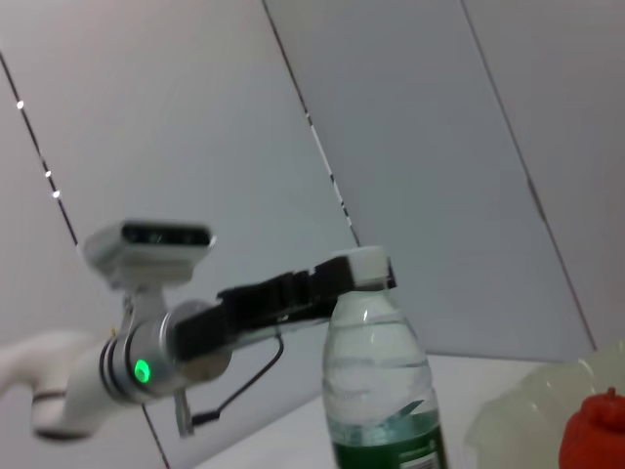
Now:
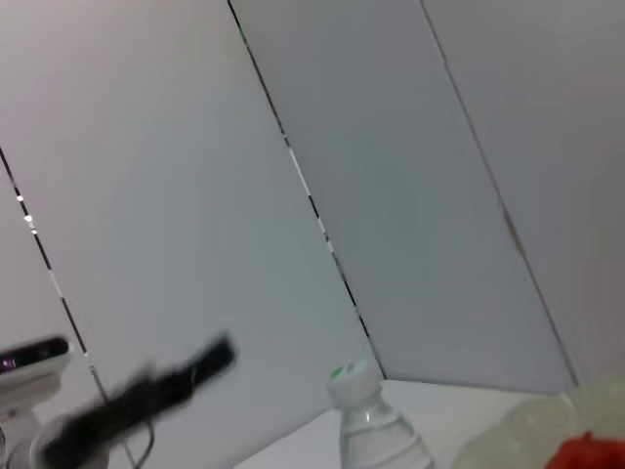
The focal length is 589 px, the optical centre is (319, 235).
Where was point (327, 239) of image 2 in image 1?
[346, 214]
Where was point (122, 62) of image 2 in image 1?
[144, 29]
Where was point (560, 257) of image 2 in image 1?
[583, 224]
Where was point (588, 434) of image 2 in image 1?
[612, 390]
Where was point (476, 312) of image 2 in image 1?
[494, 281]
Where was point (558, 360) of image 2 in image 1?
[577, 328]
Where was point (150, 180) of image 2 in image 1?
[171, 148]
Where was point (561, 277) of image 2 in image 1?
[583, 244]
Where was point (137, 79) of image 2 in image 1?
[158, 47]
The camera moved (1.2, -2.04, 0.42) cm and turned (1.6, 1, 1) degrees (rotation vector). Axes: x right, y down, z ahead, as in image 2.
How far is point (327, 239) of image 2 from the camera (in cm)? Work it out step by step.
Same point in image 1: (346, 214)
Lens distortion: small
Corrected for the turn = (346, 214) rotated by (-1.6, -1, -1) degrees = (335, 230)
Parallax in y = 230 - 239 = -9 px, too small to triangulate
Estimated depth ≈ 96.3 cm
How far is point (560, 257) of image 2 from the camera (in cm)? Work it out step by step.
Same point in image 1: (583, 224)
Lens distortion: small
Corrected for the turn = (583, 224) rotated by (-1.6, -1, -1) degrees = (571, 236)
Parallax in y = 236 - 257 = -21 px
Pixels from centre = 236 - 235 = 1 px
Depth = (focal length × move down - pixels from centre × move ahead) / parallax = (589 × (-2.04) - 1 × 0.42) / (-21) = (-1201.56 - 0.42) / (-21) = -1201.98 / (-21) = 57.2 cm
